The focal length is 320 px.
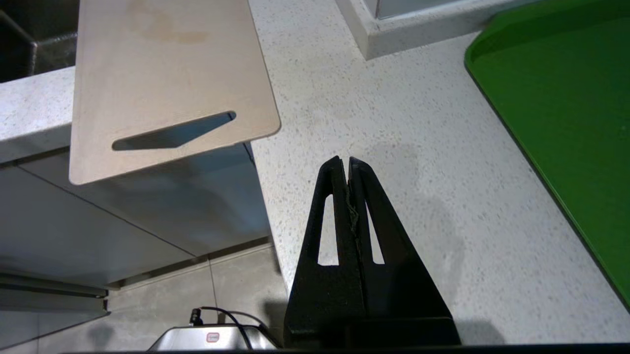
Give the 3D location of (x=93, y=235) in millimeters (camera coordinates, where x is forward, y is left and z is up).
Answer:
(732, 512, -135)

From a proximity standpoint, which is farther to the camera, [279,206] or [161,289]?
[161,289]

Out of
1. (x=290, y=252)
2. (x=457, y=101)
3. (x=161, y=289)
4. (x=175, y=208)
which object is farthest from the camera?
(x=161, y=289)

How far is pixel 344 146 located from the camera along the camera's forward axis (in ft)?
1.29

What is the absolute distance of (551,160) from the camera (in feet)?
1.20

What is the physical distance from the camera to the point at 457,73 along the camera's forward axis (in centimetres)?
43.0

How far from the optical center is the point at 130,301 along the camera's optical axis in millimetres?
1148

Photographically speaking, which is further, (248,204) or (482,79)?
(248,204)

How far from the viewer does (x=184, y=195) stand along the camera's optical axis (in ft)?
2.21

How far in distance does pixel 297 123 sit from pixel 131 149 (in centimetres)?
21.6

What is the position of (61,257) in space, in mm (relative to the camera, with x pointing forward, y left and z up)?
(789, 632, -202)

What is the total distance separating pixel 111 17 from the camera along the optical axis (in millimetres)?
511

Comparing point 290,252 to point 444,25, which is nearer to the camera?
point 290,252

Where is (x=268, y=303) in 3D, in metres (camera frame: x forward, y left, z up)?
(1.109, 0.161, -0.441)

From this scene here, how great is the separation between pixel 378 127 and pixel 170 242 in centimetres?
73.9

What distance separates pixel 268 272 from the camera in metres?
1.16

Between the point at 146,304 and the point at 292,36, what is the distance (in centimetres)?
110.2

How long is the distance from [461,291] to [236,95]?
360mm

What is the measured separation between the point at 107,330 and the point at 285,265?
3.716 feet

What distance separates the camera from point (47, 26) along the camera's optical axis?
2.621 ft

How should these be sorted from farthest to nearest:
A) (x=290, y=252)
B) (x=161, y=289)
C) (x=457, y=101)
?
(x=161, y=289), (x=457, y=101), (x=290, y=252)

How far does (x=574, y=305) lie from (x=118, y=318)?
1305mm

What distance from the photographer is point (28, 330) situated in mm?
1039
